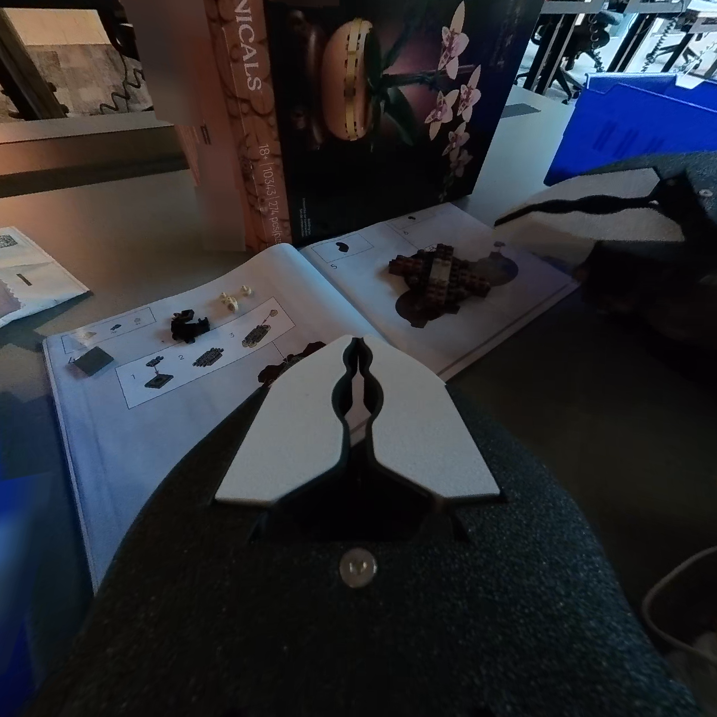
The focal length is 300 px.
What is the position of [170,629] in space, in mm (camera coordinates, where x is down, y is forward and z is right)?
(39, 43, -27)

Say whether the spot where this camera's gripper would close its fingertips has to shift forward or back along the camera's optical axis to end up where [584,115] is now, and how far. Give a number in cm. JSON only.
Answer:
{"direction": "forward", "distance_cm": 17.0}

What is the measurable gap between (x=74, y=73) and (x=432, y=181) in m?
3.752

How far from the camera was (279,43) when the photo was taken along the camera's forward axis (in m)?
0.171

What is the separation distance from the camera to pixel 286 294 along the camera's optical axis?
0.230m

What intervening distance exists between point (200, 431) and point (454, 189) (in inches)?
13.73

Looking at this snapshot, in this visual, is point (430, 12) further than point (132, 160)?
No

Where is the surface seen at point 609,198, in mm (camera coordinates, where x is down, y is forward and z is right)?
(-96, 181, 151)

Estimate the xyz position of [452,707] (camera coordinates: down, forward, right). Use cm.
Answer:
(4.3, 3.7, 1.1)

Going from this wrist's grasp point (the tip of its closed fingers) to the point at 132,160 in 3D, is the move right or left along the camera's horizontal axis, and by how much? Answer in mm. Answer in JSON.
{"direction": "left", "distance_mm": 262}

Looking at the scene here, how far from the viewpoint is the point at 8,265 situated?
22.6 cm

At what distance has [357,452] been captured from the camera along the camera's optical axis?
0.556ft

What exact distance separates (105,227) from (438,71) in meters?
0.313

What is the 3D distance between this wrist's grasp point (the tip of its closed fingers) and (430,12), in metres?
0.233

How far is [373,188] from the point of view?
0.276 meters

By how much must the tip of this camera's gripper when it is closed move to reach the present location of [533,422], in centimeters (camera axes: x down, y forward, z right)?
(5.0, 4.9, 11.3)

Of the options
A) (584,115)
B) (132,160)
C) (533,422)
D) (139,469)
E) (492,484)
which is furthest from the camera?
(132,160)

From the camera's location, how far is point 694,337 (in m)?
0.211

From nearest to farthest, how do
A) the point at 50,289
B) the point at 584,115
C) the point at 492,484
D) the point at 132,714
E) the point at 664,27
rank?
the point at 132,714, the point at 492,484, the point at 50,289, the point at 584,115, the point at 664,27

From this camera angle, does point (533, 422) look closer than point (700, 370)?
Yes

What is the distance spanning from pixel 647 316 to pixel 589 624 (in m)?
0.273

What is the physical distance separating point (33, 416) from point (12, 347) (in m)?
0.062

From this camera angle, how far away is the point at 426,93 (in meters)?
0.238

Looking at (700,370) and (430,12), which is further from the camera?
(700,370)

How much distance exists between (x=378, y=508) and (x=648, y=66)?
5.277m

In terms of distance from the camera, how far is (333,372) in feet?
0.333

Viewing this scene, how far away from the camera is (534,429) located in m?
0.191
